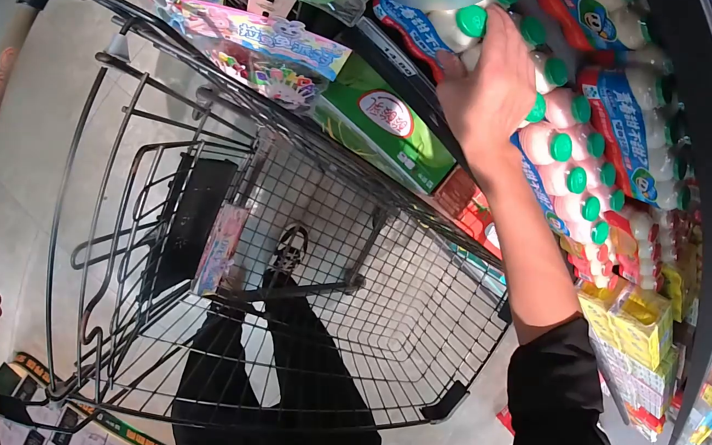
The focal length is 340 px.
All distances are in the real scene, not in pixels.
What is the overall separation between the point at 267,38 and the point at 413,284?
60.3cm

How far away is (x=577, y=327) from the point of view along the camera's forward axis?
0.243 metres

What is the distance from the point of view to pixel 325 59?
1.027ft

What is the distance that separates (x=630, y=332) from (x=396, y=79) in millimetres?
563

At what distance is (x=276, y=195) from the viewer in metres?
0.666

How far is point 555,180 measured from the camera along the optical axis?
1.152 feet

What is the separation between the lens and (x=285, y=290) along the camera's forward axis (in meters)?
0.715

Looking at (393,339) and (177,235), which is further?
(393,339)

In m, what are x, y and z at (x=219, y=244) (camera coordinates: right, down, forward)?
(-0.247, 0.037, 0.574)

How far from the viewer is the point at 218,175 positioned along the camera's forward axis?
491mm

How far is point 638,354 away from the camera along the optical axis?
0.453m

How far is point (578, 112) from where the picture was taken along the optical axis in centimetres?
31.2

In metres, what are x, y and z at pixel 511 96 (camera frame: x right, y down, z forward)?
(0.135, -0.114, 0.260)

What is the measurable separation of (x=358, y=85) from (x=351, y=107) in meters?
0.044

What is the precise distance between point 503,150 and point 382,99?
1.176ft

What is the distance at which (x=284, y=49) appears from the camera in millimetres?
312

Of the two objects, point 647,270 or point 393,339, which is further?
point 393,339

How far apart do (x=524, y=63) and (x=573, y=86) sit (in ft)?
0.458

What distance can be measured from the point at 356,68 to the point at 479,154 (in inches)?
14.67

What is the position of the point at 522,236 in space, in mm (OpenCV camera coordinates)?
(150, 11, 279)
